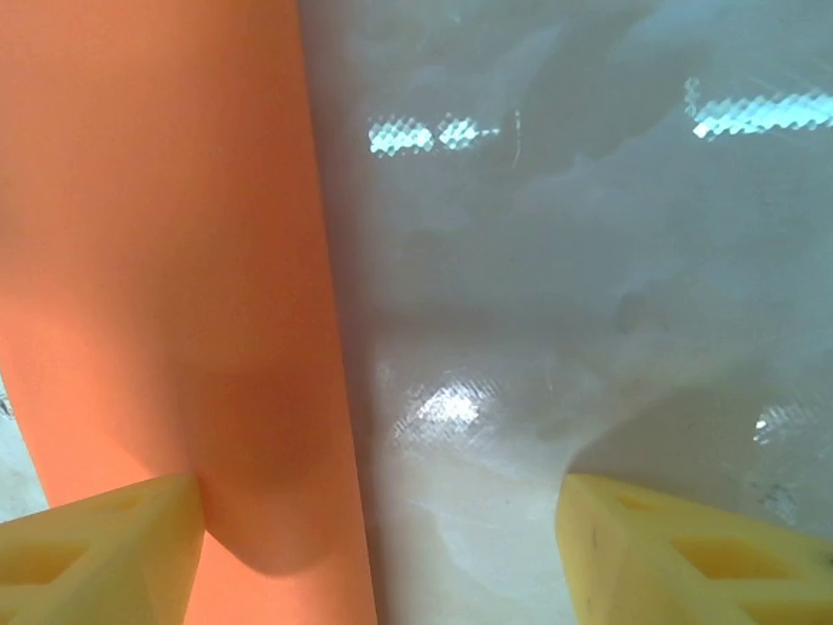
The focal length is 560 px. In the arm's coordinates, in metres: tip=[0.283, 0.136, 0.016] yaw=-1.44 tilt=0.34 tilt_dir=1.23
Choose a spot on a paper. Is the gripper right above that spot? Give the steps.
Paper: pixel (135, 227)
Going straight down, the gripper lands at: (393, 476)
Error right in the picture ≈ -0.042 m
Error up in the picture ≈ 0.044 m
Picture right, in the arm's axes = (cos(yaw), sin(yaw)) = (cos(-1.44), sin(-1.44)) = (0.130, -0.991)
Picture up, in the arm's axes = (-sin(yaw), cos(yaw)) = (0.991, 0.130)
Move = error right × picture right + error up × picture up = -0.042 × (0.130, -0.991) + 0.044 × (0.991, 0.130) = (0.038, 0.047) m
Goal = tip + move = (0.283, 0.136) + (0.038, 0.047) = (0.321, 0.183) m
Distance to move = √(0.038² + 0.047²) = 0.060 m
Lined up (within 0.02 m)? 0.060 ≥ 0.02, so no
